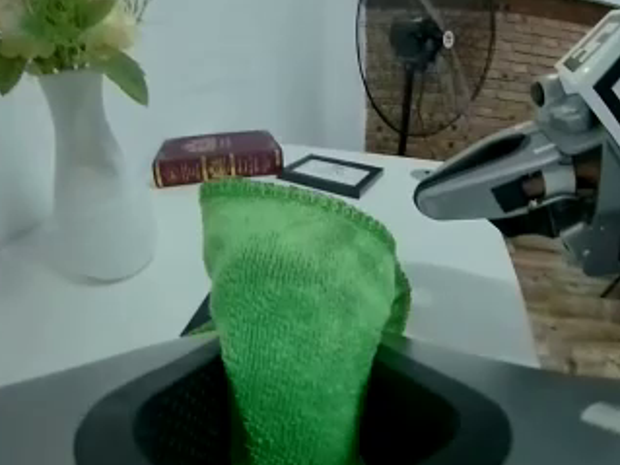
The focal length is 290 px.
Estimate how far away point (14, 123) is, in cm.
31.1
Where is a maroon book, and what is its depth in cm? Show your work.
Position in the image: (218, 154)
Edges: (154, 164), (279, 149)
Apparent size = √((279 - 154)² + (164 - 149)²) = 126 px
True size ≈ 21.3 cm
Distance from the camera = focal length × true size / apparent size = 290 × 21.3 / 126 = 49.0 cm
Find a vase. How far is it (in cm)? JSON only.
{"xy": [102, 228], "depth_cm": 24.3}
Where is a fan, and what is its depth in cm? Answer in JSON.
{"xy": [426, 28], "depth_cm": 94.7}
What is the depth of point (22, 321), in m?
0.208
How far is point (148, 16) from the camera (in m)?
0.490
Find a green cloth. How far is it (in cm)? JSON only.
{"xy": [310, 283], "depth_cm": 7.3}
